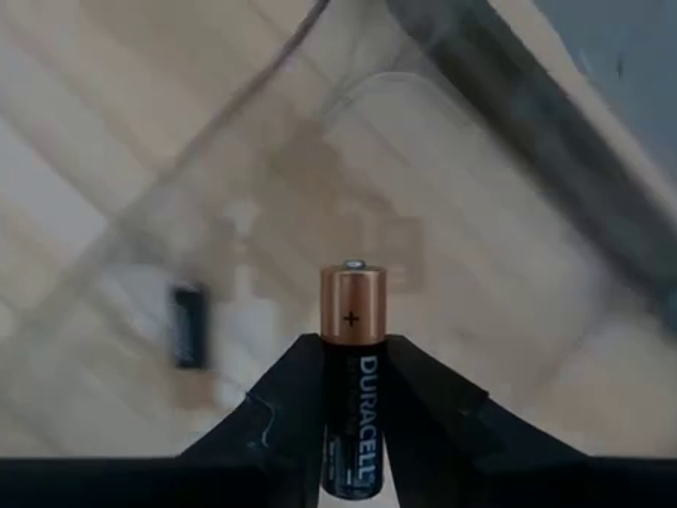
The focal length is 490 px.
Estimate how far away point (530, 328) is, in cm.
19.9
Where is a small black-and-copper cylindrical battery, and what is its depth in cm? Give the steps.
Location: (352, 279)
Edge pixels: (353, 261), (353, 499)
Apparent span = 499 - 261 = 238 px
Real span ≈ 4.7 cm
Depth = focal length × real span / apparent span = 490 × 4.7 / 238 = 9.7 cm
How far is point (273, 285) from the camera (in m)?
0.196
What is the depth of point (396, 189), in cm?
18.9
